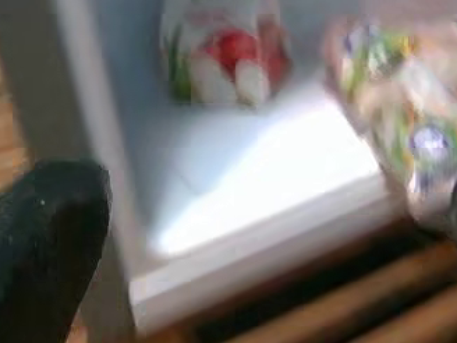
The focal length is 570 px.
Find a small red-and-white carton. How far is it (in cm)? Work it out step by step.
Position in the image: (215, 14)
Endpoints: (162, 12), (279, 12)
Apparent size = 279 - 162 = 117 px
Real size ≈ 7.7 cm
Depth = focal length * real size / apparent size = 570 * 7.7 / 117 = 37.5 cm
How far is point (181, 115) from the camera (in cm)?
37.3
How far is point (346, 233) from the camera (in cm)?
30.9
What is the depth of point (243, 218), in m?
0.291
